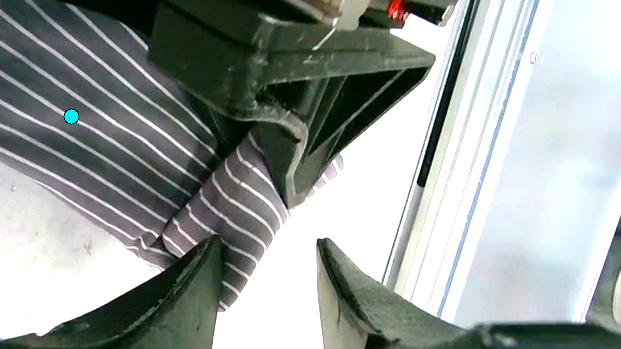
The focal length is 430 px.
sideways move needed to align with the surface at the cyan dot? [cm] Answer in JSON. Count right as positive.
{"right_cm": -6.8}
